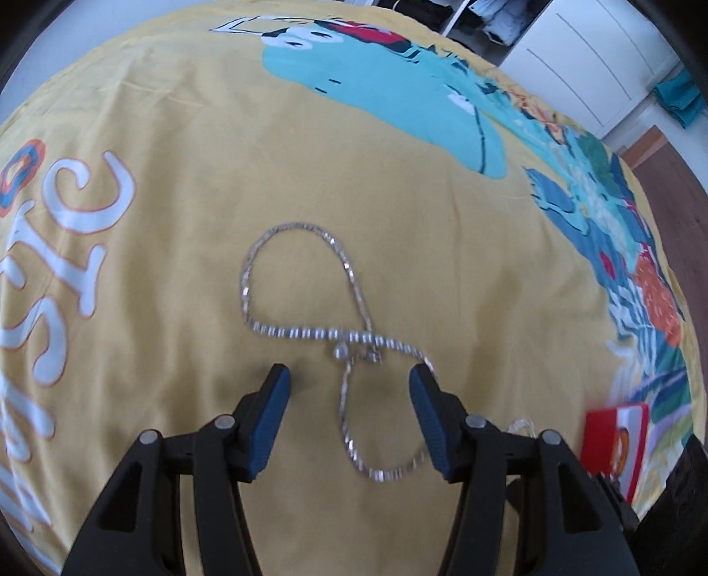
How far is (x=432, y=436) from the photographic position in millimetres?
81

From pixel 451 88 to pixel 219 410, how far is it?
18.46 inches

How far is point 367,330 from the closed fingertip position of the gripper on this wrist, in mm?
21

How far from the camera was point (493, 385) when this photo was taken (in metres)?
0.146

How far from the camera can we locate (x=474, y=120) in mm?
275

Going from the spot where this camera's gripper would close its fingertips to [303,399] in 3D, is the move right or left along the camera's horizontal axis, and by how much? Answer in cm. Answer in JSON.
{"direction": "left", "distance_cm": 2.0}

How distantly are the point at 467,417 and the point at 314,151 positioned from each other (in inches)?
6.71

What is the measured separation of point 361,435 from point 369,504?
3.7 cm

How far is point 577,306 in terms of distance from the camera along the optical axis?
8.12 inches

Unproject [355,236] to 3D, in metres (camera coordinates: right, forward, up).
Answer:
(0.003, 0.148, 0.034)

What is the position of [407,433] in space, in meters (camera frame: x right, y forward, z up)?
(0.028, 0.121, -0.067)

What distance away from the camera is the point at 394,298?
0.142 m

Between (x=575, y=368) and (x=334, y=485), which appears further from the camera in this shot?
(x=575, y=368)

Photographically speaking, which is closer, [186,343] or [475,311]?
[186,343]

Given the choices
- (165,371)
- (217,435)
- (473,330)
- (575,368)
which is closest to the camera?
(217,435)

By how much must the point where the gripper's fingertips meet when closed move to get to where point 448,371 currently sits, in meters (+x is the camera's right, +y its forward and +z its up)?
(0.054, 0.008, -0.005)

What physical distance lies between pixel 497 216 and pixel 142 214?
0.255 m

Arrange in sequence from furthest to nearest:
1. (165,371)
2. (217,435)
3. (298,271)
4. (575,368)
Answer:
(575,368) → (298,271) → (165,371) → (217,435)

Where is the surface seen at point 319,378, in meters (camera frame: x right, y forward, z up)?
(-0.014, 0.119, -0.036)

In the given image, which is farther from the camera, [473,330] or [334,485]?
[473,330]

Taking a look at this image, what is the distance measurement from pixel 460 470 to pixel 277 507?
0.082m

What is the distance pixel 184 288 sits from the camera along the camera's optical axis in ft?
0.364

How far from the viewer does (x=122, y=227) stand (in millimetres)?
105

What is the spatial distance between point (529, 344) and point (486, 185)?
0.145m

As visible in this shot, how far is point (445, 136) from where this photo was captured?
0.734 ft

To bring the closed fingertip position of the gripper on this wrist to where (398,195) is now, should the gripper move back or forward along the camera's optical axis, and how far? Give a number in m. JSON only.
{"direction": "forward", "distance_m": 0.037}

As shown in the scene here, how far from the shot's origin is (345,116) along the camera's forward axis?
0.183m
